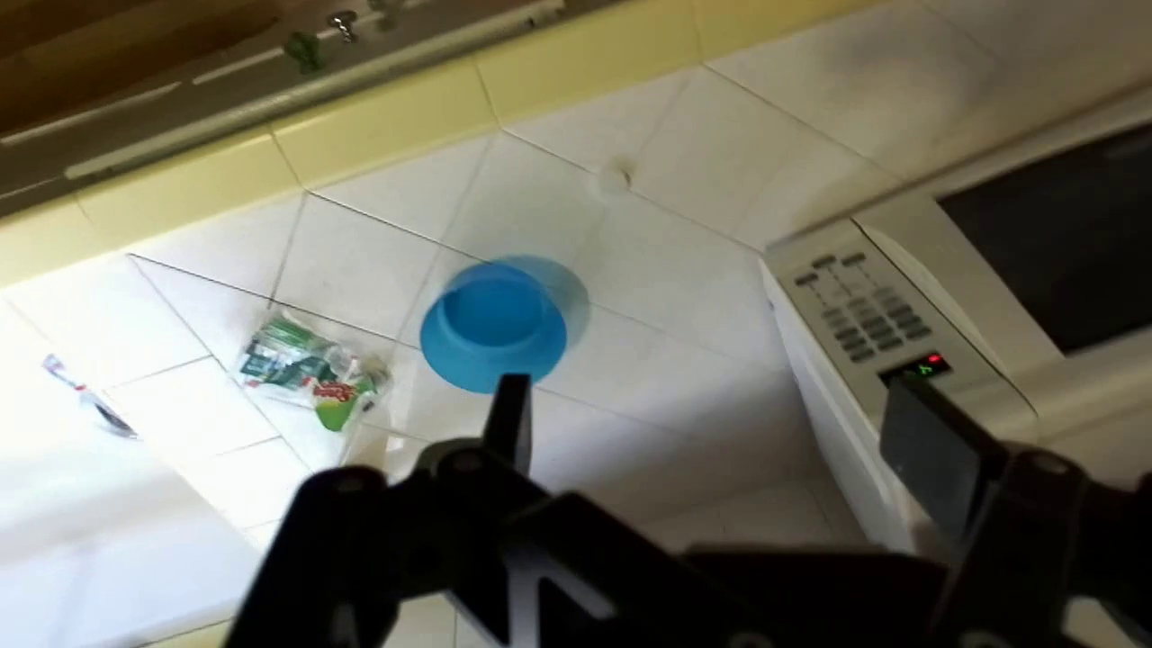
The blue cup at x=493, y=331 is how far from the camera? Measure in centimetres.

59.0

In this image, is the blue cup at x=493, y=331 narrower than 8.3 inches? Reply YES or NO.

YES

